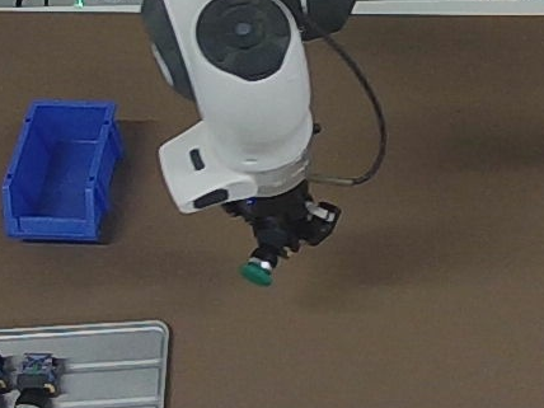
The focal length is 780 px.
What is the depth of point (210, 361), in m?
0.907
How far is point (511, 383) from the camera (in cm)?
90.0
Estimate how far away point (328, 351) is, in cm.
91.7
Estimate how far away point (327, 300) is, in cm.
95.3
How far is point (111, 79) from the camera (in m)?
1.156
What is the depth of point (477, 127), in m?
1.113
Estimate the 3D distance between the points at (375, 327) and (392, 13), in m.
0.536
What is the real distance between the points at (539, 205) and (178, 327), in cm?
49.0
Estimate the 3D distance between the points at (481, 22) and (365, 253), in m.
0.462
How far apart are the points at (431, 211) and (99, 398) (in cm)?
46.2
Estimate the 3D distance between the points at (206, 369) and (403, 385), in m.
0.228
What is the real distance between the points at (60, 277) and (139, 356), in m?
0.153
